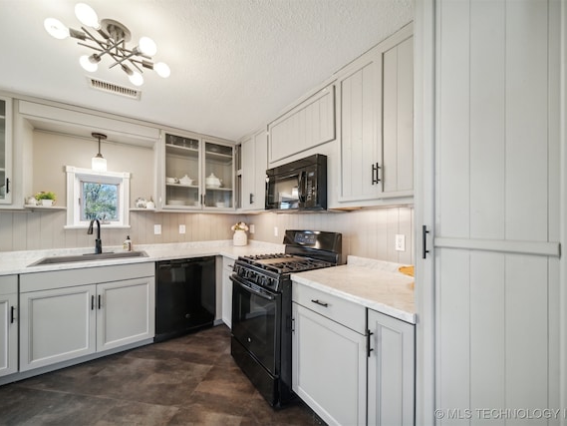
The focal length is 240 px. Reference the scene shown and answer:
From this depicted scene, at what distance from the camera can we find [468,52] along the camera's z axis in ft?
2.64

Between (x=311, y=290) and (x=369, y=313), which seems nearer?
(x=369, y=313)

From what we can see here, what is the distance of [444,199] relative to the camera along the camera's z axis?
2.87 ft

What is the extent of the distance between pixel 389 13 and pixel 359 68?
1.18 ft

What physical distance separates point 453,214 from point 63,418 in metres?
2.61

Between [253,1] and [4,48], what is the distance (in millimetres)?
1672

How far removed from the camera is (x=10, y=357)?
1.97 m

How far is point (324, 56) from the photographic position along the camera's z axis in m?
1.58

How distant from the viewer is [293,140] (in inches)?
86.5

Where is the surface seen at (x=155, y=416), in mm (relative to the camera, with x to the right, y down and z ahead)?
(-840, 1358, 1633)

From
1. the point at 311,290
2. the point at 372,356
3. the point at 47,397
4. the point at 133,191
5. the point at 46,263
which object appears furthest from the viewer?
the point at 133,191

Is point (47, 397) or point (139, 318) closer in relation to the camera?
point (47, 397)

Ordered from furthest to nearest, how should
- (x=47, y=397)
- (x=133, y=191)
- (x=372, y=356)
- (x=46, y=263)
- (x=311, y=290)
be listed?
1. (x=133, y=191)
2. (x=46, y=263)
3. (x=47, y=397)
4. (x=311, y=290)
5. (x=372, y=356)

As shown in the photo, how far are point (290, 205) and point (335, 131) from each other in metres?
0.73

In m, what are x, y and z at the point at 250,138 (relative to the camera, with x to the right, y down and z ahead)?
(-0.39, -0.94, 3.00)

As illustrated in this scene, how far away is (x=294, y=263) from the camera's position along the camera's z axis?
1963 millimetres

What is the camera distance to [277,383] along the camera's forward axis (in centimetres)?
162

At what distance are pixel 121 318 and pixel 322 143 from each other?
2.51m

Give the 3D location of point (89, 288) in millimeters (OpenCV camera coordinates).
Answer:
(-1727, 682, 2237)

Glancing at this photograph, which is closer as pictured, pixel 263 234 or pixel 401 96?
pixel 401 96

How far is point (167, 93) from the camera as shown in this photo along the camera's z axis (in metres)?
2.12

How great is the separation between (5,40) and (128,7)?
0.91 metres

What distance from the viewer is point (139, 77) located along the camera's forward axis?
1663 millimetres
